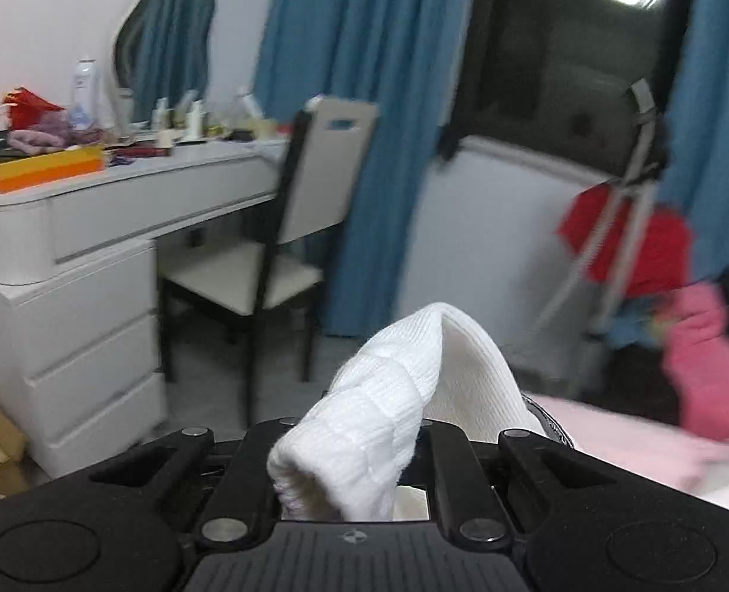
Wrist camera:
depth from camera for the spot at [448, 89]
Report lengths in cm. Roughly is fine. 153 centimetres
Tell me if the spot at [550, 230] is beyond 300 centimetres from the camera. No
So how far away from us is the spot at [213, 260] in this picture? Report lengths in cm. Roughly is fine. 138 centimetres
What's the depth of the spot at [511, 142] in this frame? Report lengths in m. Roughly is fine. 1.54 metres
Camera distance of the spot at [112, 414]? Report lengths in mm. 927 millimetres
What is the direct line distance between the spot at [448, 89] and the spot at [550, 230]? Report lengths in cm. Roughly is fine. 66 centimetres
